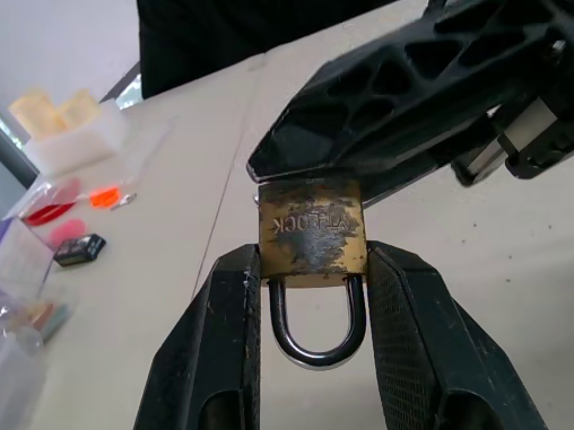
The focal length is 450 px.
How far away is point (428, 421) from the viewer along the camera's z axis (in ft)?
0.20

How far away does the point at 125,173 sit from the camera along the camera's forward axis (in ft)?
1.84

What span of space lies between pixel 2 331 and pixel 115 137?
41.8 cm

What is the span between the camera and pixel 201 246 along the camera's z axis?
367 mm

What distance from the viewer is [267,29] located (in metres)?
0.81

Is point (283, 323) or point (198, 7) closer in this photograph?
point (283, 323)

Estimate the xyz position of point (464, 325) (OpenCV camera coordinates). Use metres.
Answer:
(0.027, 0.017, 0.067)

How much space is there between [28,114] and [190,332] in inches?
28.43

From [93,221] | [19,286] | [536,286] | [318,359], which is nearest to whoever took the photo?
[318,359]

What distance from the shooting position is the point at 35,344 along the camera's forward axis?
0.965 feet

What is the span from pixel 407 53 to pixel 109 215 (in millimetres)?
446

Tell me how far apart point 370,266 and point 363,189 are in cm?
3.5

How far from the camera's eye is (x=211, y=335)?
65mm

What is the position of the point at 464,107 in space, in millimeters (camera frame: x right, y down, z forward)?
(41, -25, 105)

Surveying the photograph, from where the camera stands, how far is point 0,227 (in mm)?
367

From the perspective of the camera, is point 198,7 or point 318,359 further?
point 198,7

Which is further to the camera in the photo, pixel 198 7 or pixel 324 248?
pixel 198 7

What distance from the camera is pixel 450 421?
2.34 inches

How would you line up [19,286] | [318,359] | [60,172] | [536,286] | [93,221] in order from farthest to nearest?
[60,172], [93,221], [19,286], [536,286], [318,359]

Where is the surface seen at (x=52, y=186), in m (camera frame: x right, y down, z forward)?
(-0.343, -0.041, 0.634)

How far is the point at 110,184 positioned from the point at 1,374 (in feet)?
1.08

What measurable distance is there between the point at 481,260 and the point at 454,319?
197 mm

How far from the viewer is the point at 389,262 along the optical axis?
0.09 meters
